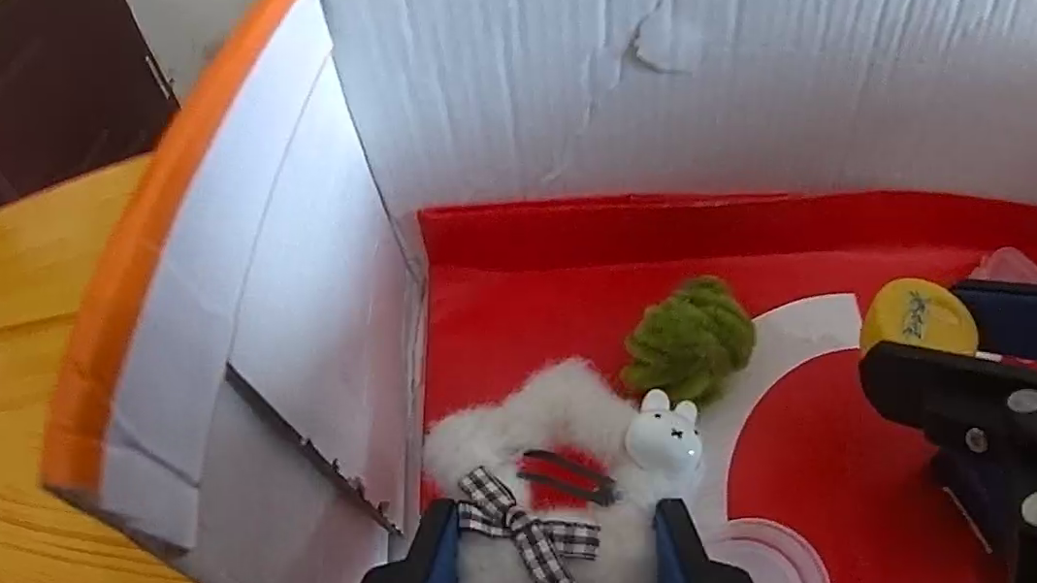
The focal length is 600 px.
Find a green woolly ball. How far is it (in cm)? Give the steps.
Pixel: (692, 338)
Endpoints: (652, 388), (732, 294)
Size in pixels = √((732 − 652)² + (388 − 294)²) = 123 px
Actual size ≈ 3.3 cm
Distance from the camera = focal length × actual size / size in pixels = 600 × 3.3 / 123 = 16.1 cm
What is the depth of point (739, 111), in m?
0.133
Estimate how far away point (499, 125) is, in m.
0.136
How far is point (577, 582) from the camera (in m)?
0.106
